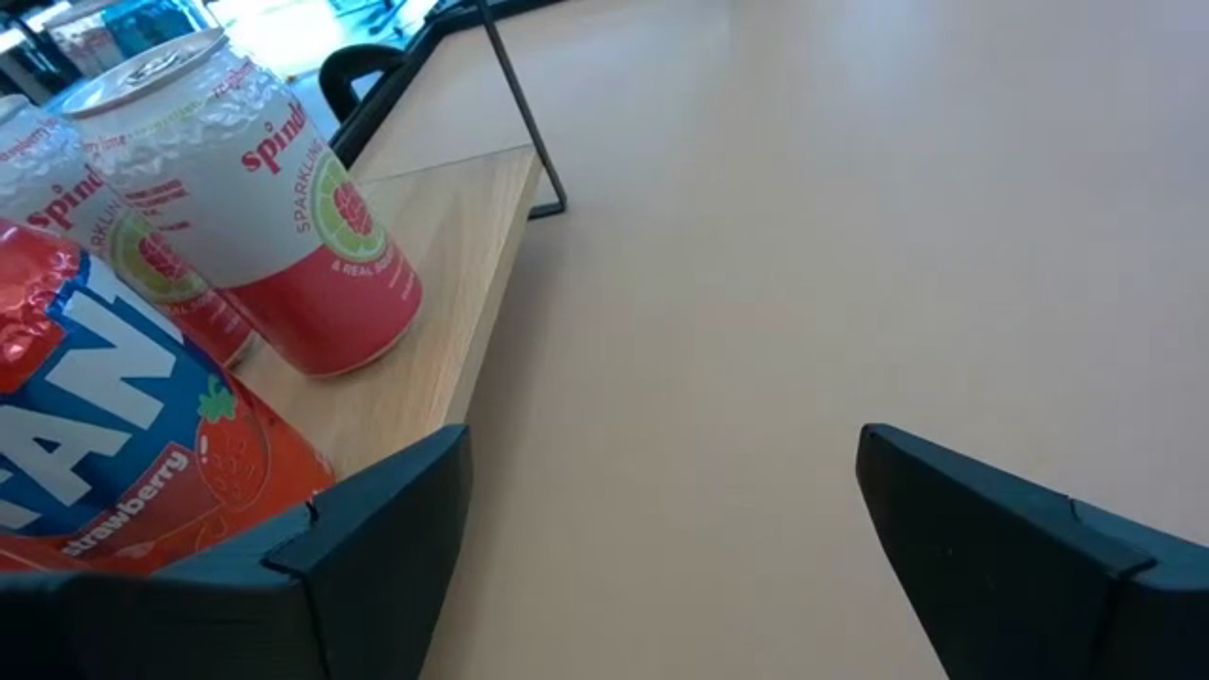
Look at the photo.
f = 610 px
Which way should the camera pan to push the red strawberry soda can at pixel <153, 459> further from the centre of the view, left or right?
right
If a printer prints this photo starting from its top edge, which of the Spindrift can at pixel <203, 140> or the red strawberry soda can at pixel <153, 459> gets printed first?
the Spindrift can
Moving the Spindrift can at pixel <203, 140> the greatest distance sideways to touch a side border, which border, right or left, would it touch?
right
